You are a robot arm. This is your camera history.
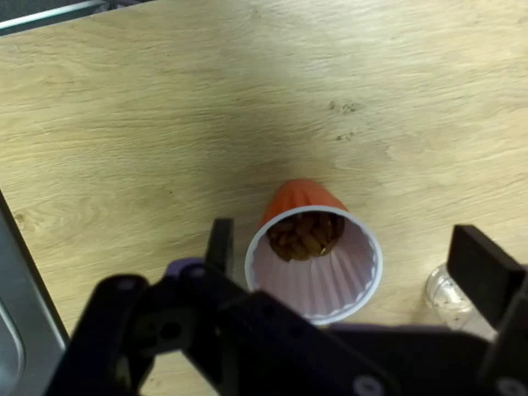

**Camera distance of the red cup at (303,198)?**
313 mm

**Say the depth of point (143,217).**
414 mm

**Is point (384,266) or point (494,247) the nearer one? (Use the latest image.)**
Point (494,247)

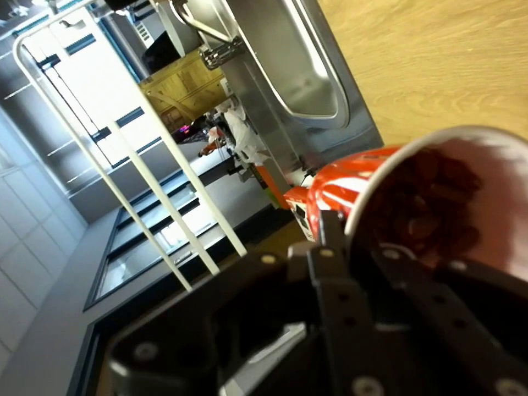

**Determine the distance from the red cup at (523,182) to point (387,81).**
412 mm

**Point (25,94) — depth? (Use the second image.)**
5282 mm

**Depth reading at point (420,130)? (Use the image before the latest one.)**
378 mm

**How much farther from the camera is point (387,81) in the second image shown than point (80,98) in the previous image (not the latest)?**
174 mm

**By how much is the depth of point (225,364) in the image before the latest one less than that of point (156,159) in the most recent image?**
5016 mm

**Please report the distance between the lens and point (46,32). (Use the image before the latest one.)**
347 mm

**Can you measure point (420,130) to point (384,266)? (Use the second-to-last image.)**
147 mm

